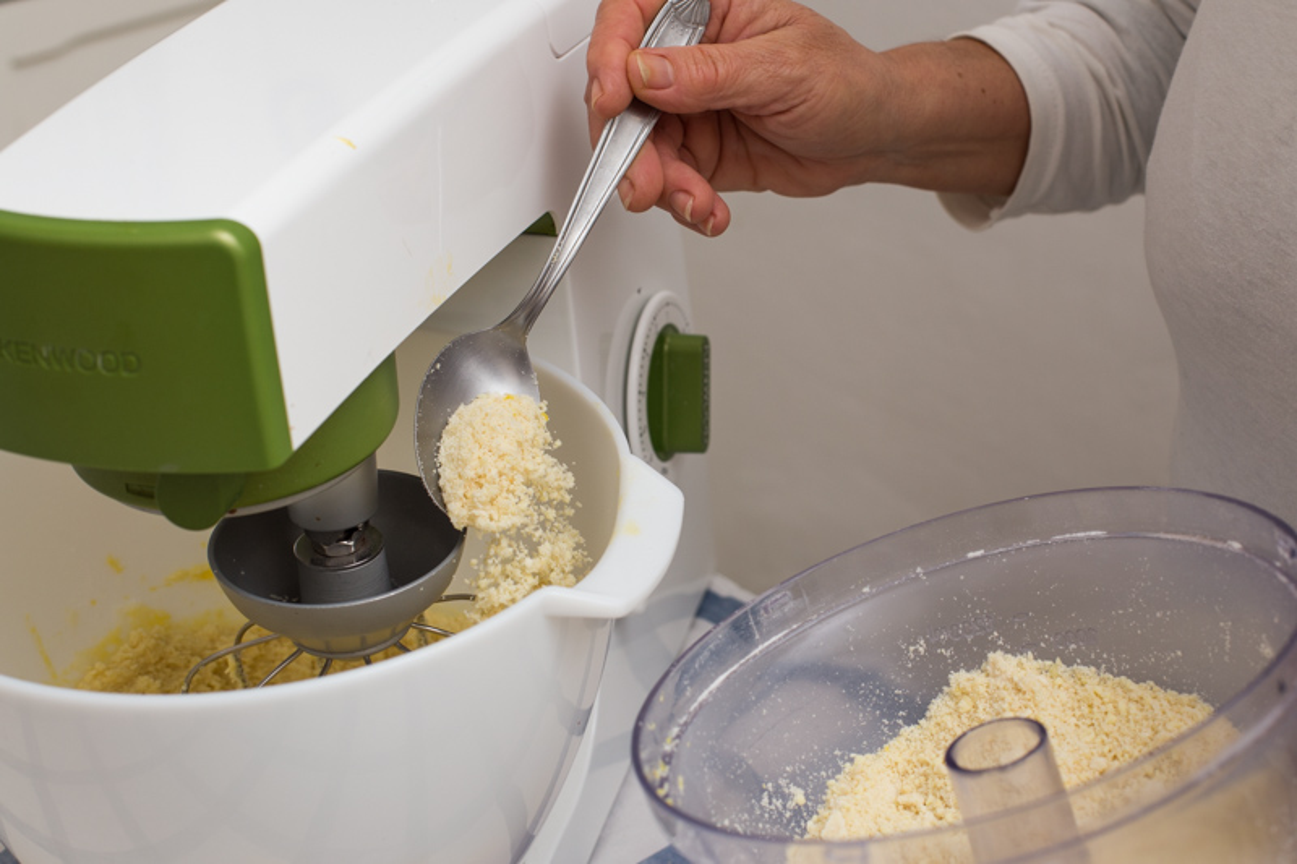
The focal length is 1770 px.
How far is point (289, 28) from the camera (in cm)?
58.1
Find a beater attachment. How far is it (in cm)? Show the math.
Pixel: (338, 571)
Edge pixels: (185, 678), (461, 532)
Apparent size = √((461 - 185)² + (678 - 532)²) = 312 px
Physical size ≈ 10.8 cm
Depth = focal length · physical size / apparent size = 1770 · 10.8 / 312 = 61.3 cm
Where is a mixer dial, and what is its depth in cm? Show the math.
Pixel: (667, 384)
Edge pixels: (667, 292), (668, 475)
Apparent size = √((668 - 667)² + (475 - 292)²) = 183 px
Physical size ≈ 7.7 cm
Depth = focal length · physical size / apparent size = 1770 · 7.7 / 183 = 74.5 cm
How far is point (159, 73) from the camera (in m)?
0.554
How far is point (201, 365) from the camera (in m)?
0.485
